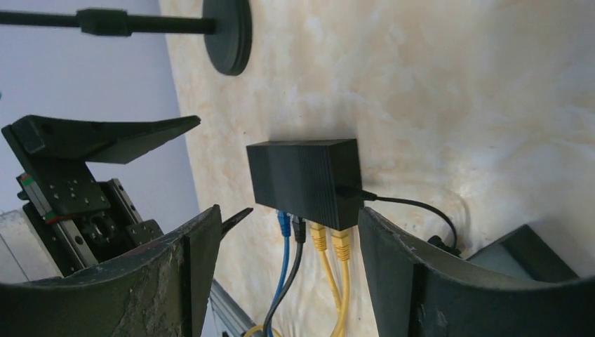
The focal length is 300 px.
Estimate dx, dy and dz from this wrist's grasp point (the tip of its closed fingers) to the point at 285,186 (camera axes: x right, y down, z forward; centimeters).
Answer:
(-0.8, -0.6, 12.9)

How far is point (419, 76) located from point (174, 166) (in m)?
0.622

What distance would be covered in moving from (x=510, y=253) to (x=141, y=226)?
9.47 inches

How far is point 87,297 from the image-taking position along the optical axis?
0.052 metres

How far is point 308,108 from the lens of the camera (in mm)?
271

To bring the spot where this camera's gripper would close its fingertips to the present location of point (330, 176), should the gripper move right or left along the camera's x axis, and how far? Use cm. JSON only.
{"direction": "right", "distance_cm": 2.8}

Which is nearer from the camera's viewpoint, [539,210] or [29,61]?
[539,210]

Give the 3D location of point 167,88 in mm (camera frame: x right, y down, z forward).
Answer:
(-289, -181, 669)

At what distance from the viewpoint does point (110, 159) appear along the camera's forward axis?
23.5 cm

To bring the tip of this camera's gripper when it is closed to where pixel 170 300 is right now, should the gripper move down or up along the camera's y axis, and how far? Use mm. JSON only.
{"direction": "down", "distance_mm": 17}

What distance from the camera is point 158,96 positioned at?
66.1cm

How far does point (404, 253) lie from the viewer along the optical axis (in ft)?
0.292

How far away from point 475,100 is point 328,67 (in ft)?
0.380

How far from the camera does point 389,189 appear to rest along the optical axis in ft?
0.701

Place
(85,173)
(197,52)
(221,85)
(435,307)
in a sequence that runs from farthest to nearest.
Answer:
(197,52) > (221,85) > (85,173) > (435,307)

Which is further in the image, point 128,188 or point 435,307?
point 128,188

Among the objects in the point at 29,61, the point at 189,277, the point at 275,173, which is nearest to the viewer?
the point at 189,277

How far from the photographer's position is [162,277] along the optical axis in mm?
82

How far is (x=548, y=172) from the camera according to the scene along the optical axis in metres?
0.135

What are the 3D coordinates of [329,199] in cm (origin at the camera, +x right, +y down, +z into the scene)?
(2.4, 2.2, 22.8)

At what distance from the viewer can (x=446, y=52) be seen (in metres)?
0.161

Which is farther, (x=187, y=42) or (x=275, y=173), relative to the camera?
(x=187, y=42)

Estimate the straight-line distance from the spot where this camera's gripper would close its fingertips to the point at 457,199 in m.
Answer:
0.099

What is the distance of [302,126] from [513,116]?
17.4cm

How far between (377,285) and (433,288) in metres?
0.048

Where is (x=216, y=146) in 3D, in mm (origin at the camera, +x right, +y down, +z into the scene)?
(-130, -39, 486)

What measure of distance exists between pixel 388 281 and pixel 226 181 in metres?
0.405
